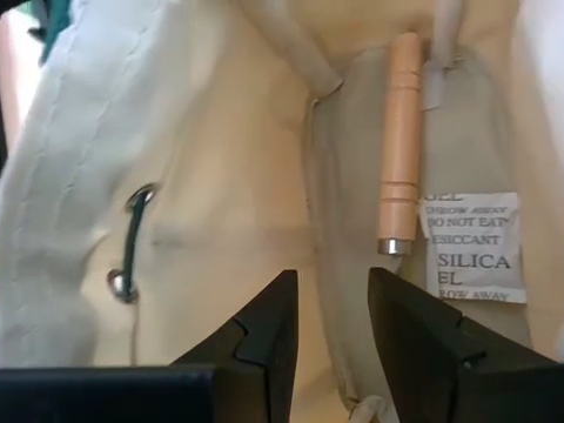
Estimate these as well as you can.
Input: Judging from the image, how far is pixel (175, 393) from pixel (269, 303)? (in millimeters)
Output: around 46 mm
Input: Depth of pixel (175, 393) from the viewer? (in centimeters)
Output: around 4 cm
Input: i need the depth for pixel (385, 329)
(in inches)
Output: around 4 in
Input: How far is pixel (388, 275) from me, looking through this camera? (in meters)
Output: around 0.10 m
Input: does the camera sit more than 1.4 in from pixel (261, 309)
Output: yes
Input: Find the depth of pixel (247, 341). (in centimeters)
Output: around 7 cm
